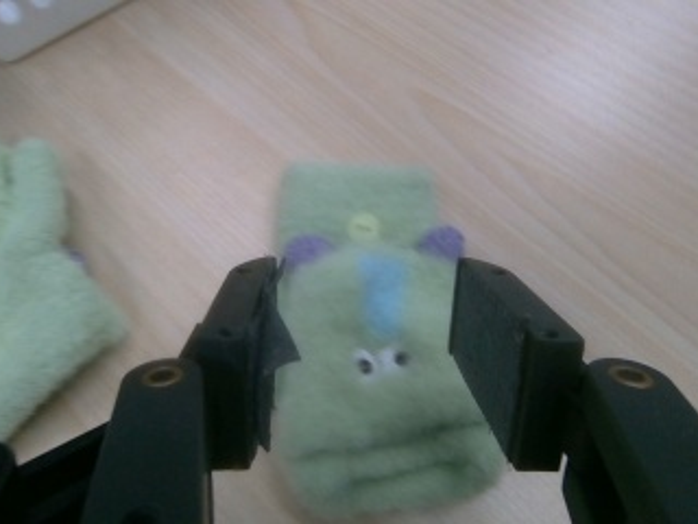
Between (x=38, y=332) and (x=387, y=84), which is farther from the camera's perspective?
(x=387, y=84)

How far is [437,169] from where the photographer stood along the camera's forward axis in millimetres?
194

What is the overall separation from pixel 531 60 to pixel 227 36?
142 mm

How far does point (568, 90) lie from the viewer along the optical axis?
216 mm

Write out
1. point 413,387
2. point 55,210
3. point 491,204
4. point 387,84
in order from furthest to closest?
point 387,84 > point 491,204 > point 55,210 > point 413,387

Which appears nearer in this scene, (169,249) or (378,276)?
(378,276)

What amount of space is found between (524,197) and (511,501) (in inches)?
4.31

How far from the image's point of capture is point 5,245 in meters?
0.153

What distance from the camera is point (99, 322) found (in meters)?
0.149

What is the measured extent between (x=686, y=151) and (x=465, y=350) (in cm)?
17.3

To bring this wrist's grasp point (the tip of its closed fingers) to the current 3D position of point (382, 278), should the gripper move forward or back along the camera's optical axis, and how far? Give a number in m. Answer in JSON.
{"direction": "forward", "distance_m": 0.033}

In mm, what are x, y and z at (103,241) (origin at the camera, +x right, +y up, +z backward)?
(-92, 8, -172)

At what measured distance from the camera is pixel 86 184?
0.182m

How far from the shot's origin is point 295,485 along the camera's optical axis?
0.125m

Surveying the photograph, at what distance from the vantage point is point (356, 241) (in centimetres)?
15.6

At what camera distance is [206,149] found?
19.2cm

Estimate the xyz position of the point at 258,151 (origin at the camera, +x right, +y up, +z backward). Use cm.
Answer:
(-3.7, 4.5, -19.4)

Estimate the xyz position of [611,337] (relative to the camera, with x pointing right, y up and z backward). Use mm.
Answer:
(90, -26, -168)

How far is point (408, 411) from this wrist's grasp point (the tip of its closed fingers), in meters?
0.041

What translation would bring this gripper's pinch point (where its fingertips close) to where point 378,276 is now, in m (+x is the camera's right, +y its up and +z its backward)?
(0.006, 0.002, -0.033)

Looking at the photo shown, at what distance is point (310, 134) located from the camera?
0.199 m

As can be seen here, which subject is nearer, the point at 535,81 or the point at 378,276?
the point at 378,276

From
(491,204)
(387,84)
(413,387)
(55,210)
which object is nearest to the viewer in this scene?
(413,387)

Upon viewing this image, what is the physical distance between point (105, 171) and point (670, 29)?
27.0 centimetres

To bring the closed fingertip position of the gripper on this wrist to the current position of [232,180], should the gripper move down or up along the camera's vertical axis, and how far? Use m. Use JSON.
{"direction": "up", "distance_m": 0.039}

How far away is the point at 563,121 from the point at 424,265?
4.24 inches

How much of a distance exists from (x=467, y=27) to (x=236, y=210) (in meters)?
0.146
